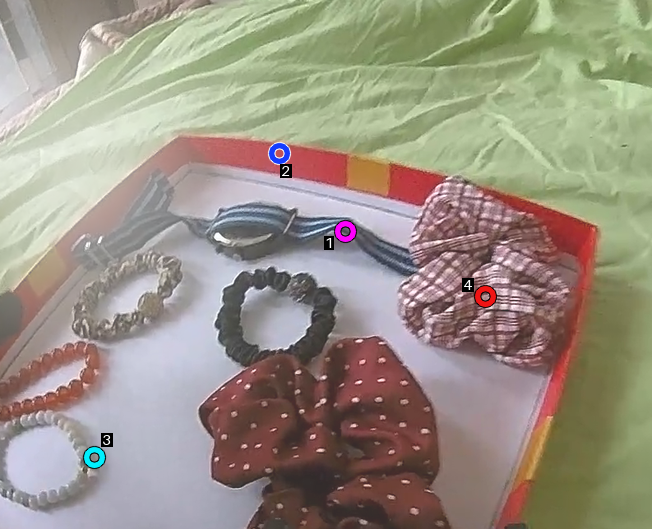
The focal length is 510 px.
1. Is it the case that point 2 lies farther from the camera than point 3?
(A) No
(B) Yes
B
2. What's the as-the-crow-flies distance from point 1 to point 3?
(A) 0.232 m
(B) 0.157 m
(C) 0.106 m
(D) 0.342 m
B
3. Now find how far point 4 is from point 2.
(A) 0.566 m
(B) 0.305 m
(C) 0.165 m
C
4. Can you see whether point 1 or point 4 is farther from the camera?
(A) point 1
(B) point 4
A
